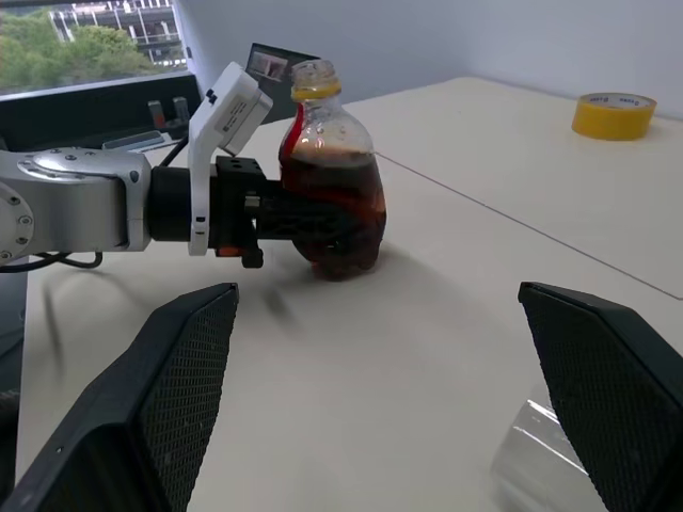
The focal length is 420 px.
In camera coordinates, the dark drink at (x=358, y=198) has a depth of 0.30 m.
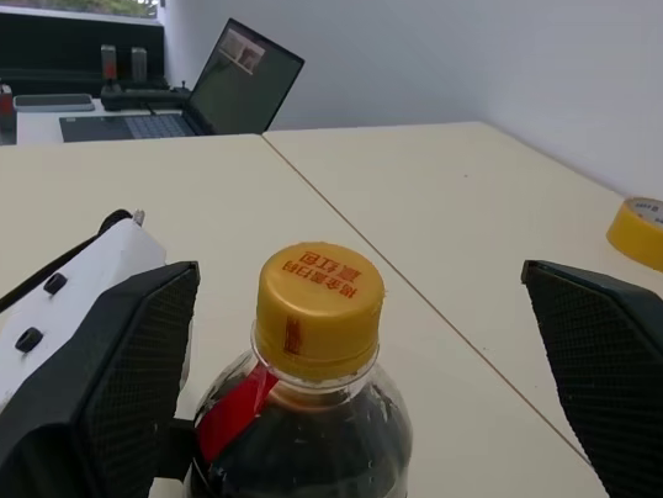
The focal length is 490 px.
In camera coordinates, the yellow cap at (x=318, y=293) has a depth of 0.10 m.
